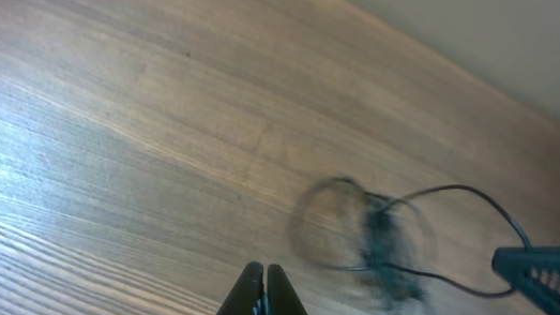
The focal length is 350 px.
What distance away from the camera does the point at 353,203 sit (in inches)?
18.06

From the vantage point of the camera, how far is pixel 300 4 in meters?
0.542

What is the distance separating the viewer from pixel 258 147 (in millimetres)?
434

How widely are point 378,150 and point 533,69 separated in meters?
0.359

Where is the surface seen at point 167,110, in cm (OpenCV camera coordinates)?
(-13.3, -5.5, 40.5)

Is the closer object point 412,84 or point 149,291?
point 149,291

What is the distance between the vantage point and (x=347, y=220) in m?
0.447

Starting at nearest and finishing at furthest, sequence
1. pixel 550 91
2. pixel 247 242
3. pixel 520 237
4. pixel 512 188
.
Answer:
pixel 247 242 → pixel 520 237 → pixel 512 188 → pixel 550 91

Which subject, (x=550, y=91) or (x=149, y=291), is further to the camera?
(x=550, y=91)

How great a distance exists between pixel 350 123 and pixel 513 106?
1.228ft

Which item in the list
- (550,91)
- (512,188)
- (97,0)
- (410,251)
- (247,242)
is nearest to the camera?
(247,242)

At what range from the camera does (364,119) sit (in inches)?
20.20

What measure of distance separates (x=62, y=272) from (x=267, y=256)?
204 mm

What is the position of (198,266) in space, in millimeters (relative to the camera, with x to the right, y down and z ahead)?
(-86, 114, 361)

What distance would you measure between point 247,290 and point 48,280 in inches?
12.67

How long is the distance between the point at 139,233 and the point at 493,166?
552 mm

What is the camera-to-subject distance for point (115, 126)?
1.233 ft

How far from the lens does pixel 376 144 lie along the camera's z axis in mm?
506

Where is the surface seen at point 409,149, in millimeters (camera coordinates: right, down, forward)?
(194, -12, 527)

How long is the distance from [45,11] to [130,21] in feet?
0.301

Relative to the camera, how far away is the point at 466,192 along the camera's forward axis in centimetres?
54.1

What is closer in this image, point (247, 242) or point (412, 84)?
point (247, 242)

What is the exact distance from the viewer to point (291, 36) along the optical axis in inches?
20.23
